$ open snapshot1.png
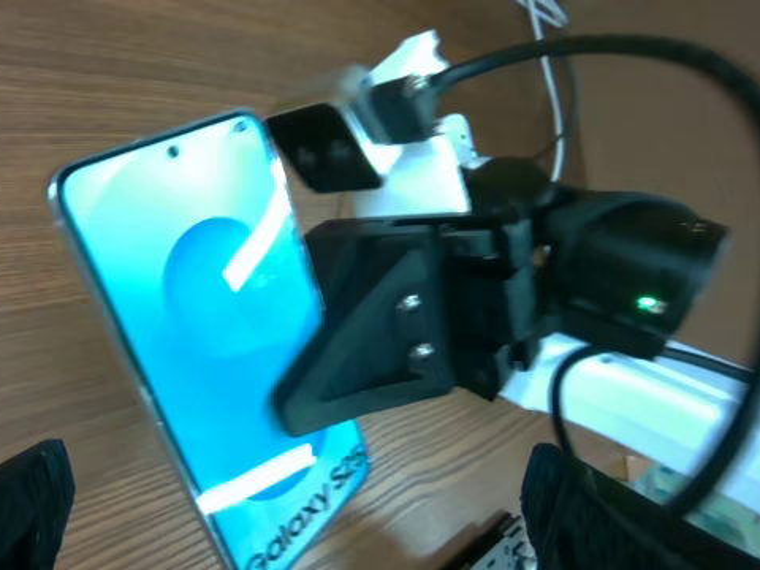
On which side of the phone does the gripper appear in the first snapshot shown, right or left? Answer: right
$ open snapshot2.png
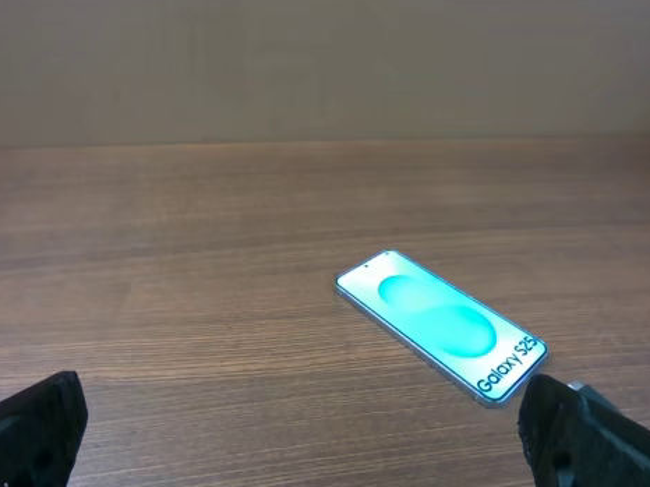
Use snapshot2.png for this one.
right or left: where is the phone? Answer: right
